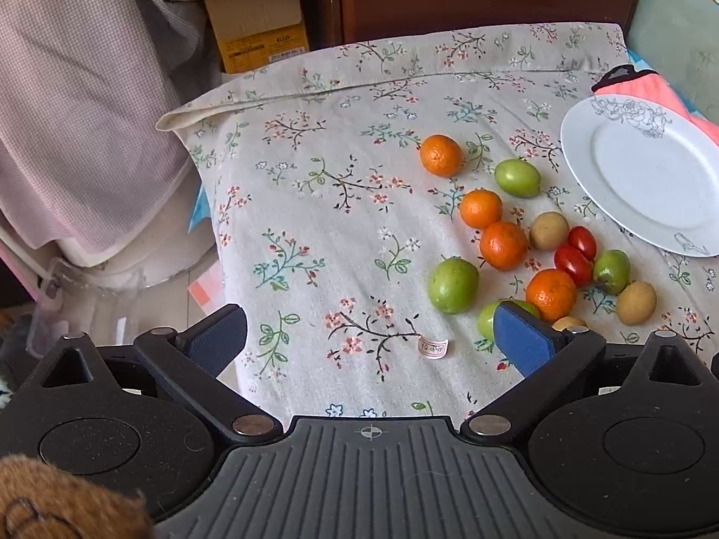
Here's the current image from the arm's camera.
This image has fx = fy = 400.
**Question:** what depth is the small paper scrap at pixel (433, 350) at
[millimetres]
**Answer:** 221 mm or so.

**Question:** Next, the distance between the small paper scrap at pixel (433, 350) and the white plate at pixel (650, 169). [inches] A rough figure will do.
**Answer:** 10 in

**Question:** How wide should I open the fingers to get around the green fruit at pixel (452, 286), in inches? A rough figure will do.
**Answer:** My estimate is 1 in.

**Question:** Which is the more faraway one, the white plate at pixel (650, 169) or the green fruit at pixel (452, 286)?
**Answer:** The white plate is the more distant one.

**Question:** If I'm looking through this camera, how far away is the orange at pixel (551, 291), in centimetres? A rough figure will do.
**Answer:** Around 22 cm.

